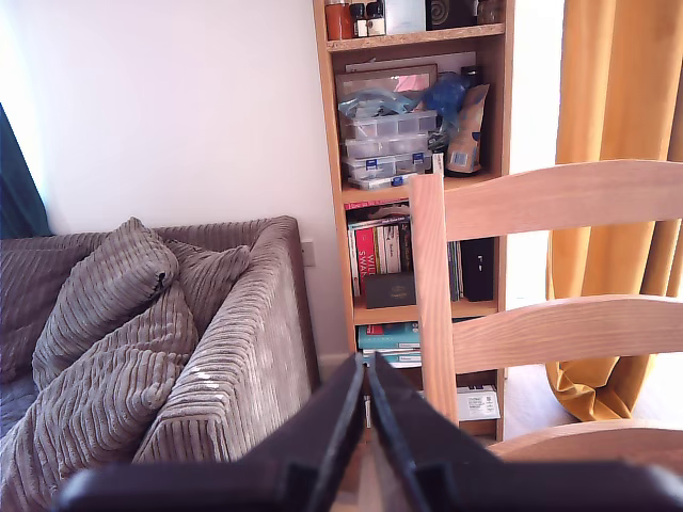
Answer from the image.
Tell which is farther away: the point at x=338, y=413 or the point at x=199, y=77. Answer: The point at x=199, y=77.
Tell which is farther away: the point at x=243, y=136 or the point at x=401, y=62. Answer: The point at x=243, y=136.
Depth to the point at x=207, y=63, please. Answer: 1.38 metres.
